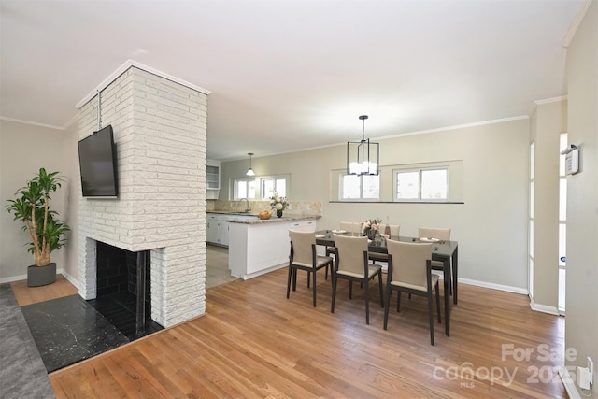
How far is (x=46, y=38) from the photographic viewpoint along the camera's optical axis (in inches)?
77.2

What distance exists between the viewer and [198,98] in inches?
112

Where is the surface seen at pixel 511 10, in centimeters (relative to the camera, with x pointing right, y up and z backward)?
(136, 121, -164)

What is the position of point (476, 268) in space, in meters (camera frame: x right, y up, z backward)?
(2.74, -1.07, -3.97)

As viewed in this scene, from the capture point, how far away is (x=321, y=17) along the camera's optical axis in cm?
171

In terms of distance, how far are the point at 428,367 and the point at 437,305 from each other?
787mm

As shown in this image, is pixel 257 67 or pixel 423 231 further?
pixel 423 231

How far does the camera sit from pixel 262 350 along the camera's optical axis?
7.29 ft

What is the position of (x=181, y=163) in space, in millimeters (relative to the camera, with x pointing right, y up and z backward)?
(-1226, 381, -2680)

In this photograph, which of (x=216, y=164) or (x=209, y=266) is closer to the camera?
(x=209, y=266)

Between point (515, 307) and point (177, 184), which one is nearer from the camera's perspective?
point (177, 184)

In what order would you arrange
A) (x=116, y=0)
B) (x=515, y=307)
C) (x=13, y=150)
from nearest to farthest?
(x=116, y=0)
(x=515, y=307)
(x=13, y=150)

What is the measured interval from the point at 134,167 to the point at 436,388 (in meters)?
3.00

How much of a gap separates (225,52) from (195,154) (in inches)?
43.9

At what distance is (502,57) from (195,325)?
3.78 metres

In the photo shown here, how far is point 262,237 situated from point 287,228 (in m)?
0.70

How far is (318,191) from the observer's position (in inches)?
225

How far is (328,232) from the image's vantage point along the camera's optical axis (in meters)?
4.07

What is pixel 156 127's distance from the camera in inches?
97.5

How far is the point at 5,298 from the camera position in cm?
328

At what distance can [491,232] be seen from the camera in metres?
3.86

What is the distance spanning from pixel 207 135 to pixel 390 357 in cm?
458

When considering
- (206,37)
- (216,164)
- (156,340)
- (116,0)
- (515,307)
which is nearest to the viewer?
(116,0)
